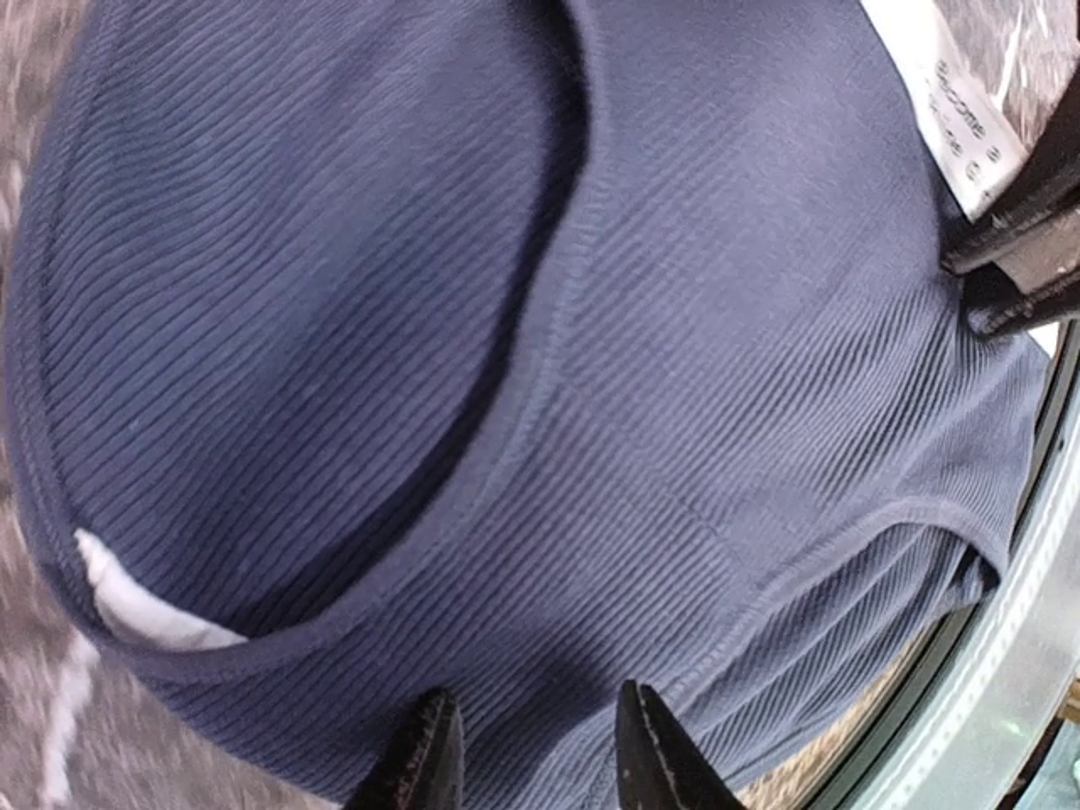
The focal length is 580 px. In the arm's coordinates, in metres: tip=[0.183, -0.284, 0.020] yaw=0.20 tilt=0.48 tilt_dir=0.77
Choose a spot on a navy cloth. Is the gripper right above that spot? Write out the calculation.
Navy cloth: pixel (512, 355)
Spot straight below the gripper: (534, 707)
Gap right in the picture ≈ -0.002 m
Gap up in the picture ≈ 0.063 m
Picture right, in the arm's axes = (cos(yaw), sin(yaw)) = (cos(0.20), sin(0.20)) = (0.980, 0.199)
Picture up, in the arm's axes = (-sin(yaw), cos(yaw)) = (-0.199, 0.980)
Move = gap right · picture right + gap up · picture up = -0.002 · (0.980, 0.199) + 0.063 · (-0.199, 0.980) = (-0.014, 0.061) m
Goal = tip + move = (0.183, -0.284) + (-0.014, 0.061) = (0.169, -0.223) m
Distance to move = √((-0.014)² + 0.061²) = 0.063 m
Lined up (within 0.02 m)? 0.063 ≥ 0.02, so no
